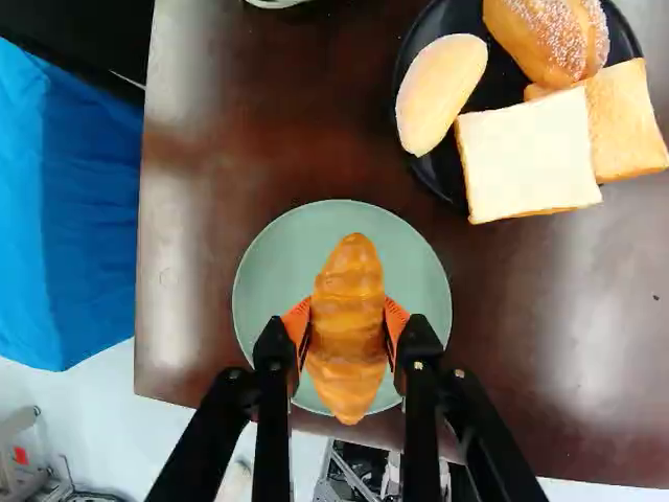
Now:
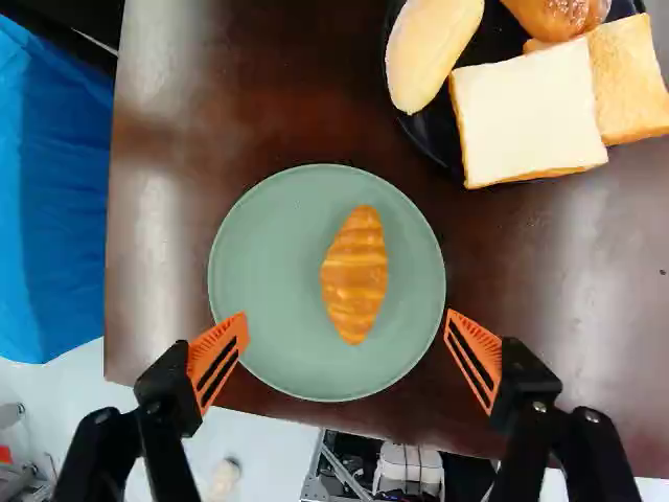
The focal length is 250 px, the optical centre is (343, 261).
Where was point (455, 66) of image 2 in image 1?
[460, 112]
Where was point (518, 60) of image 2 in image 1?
[520, 107]
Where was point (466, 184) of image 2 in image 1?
[470, 219]
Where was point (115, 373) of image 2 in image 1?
[142, 387]
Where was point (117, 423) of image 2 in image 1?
on the gripper
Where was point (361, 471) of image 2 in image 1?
[369, 475]
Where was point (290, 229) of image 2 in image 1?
[307, 257]
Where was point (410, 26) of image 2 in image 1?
[419, 81]
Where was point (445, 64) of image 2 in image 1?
[452, 111]
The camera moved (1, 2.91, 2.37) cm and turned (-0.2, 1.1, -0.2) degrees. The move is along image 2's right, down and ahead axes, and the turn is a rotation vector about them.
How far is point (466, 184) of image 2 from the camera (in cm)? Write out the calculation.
In image 1: (470, 219)
Lens distortion: small
Corrected for the turn = (470, 219) rotated by (0.2, -1.1, 0.2) degrees = (464, 219)
Parallax in y = 219 - 184 = 35 px
Pixels from centre = 219 - 261 = -42 px
Depth = (focal length * move down - pixels from centre * move ahead) / parallax = (250 * 2.91 - (-42) * 2.37) / 35 = (727.5 - (-99.54)) / 35 = 827.04 / 35 = 23.6 cm
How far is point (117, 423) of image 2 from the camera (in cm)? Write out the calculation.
In image 1: it moves with the camera, so can't triangulate
Estimated depth: about 10.0 cm
